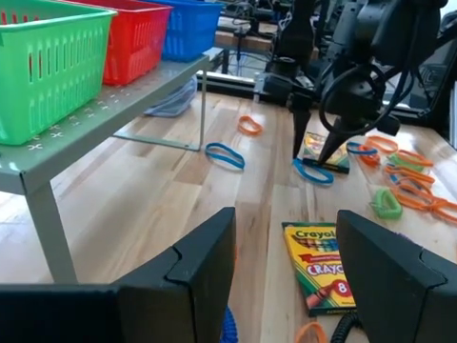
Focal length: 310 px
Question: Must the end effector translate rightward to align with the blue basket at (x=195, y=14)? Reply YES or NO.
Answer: NO

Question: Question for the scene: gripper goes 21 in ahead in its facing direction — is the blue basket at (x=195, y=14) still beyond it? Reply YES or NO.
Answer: NO

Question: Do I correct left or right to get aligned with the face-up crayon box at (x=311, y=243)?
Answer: Pretty sure it's right.

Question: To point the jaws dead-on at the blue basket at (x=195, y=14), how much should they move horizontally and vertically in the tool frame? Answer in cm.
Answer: Move the gripper 8.1 cm to the left and 10.4 cm up.

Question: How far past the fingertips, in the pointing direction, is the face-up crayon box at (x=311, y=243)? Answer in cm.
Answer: Something like 18.2 cm.

